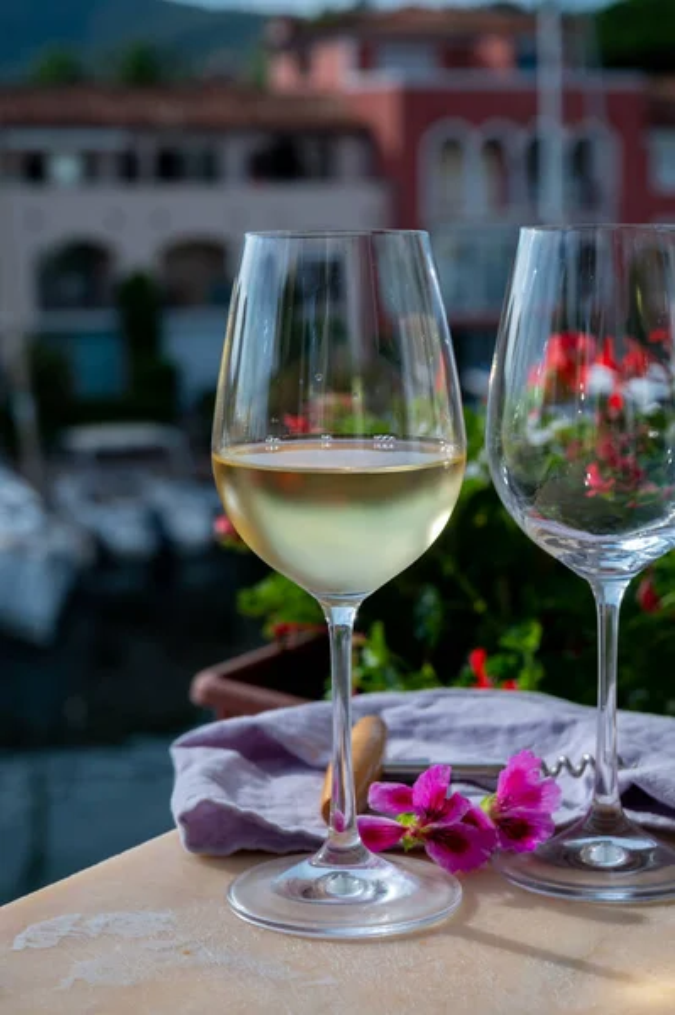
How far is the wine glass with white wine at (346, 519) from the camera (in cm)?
95.9
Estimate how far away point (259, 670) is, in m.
1.419
